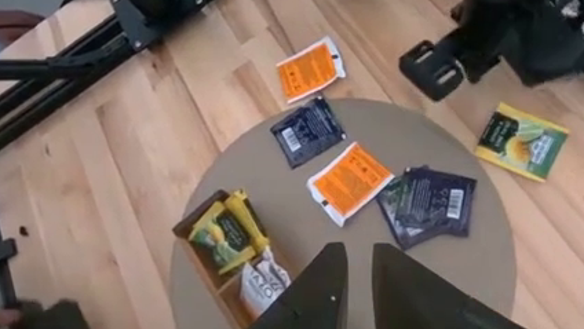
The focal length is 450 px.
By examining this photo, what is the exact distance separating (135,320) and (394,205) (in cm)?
33.0

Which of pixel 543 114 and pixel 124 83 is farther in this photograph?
pixel 124 83

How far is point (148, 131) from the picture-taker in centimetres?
62.3

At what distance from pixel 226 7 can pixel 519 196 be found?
468 mm

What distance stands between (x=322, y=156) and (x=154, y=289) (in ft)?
0.84

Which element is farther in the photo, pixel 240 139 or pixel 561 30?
pixel 240 139

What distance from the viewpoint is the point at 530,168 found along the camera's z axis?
1.438 feet

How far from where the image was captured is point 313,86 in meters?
0.56

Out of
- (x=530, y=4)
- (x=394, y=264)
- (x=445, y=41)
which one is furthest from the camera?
(x=445, y=41)

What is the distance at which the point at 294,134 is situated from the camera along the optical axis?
1.770 feet

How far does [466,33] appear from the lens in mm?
394

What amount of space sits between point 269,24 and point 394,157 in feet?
0.87

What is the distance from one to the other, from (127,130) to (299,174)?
10.58 inches

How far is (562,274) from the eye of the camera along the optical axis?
398mm

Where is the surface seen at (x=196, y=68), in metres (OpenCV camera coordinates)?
(-0.131, -0.133, 0.634)

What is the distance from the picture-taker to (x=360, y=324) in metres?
0.44

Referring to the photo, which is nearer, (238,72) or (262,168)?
(262,168)

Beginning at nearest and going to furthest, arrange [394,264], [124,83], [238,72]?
[394,264] < [238,72] < [124,83]

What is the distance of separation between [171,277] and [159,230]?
64mm

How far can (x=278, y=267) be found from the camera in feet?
1.37

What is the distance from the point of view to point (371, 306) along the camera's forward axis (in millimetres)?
444

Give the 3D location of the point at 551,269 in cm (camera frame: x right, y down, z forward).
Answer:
(24.7, 9.9, 40.3)

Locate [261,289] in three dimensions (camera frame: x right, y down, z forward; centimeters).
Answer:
(-2.9, 12.0, 42.2)
